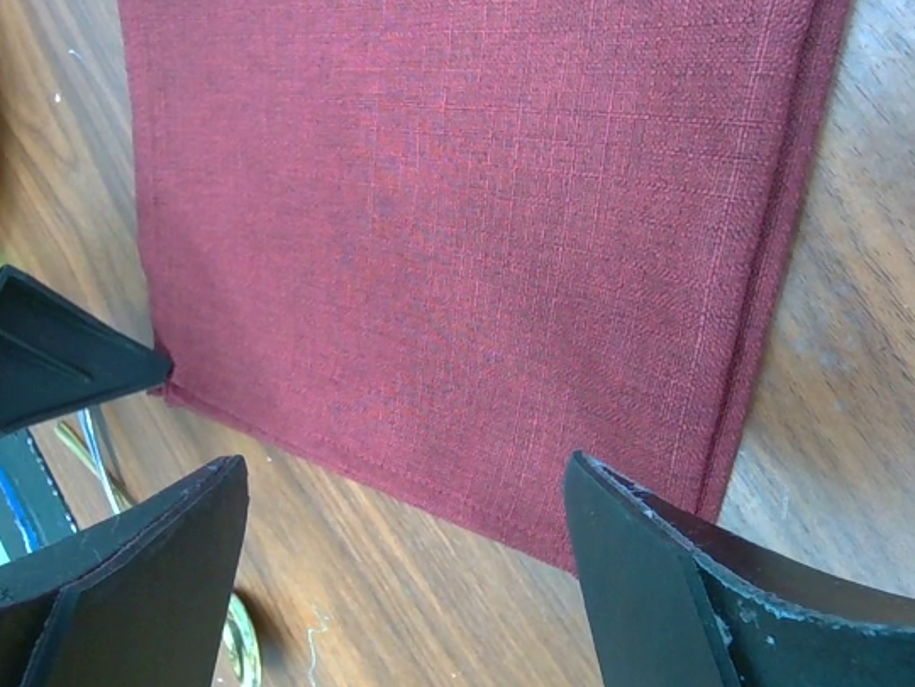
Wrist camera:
the maroon napkin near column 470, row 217 offset from gripper (L/R)	right by 2 centimetres
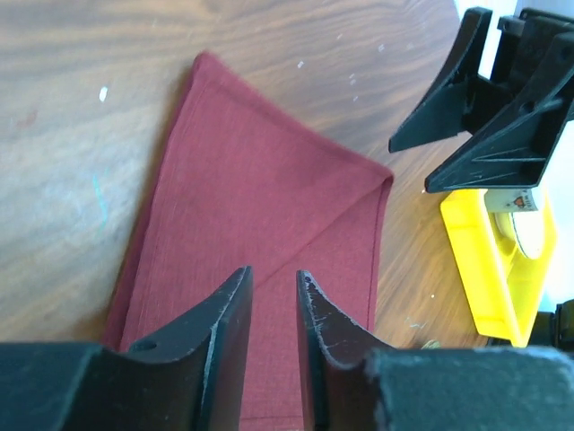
the yellow tray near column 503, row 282 offset from gripper (L/R)	right by 30 centimetres
